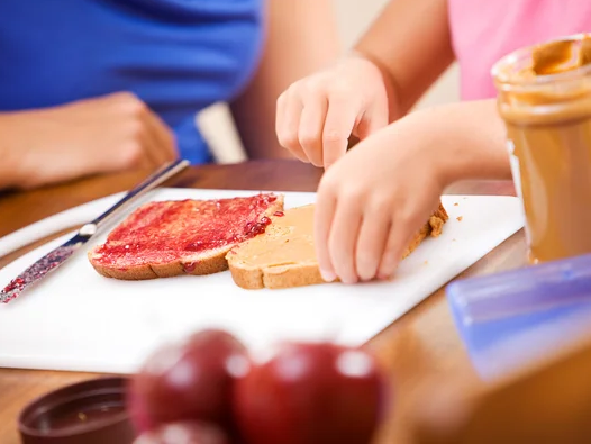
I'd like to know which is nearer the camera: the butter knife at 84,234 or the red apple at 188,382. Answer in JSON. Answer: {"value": "red apple"}
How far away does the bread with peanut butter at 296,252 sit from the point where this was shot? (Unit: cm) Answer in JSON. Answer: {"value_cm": 83.1}
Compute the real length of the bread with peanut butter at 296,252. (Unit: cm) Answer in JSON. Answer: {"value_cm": 13.0}
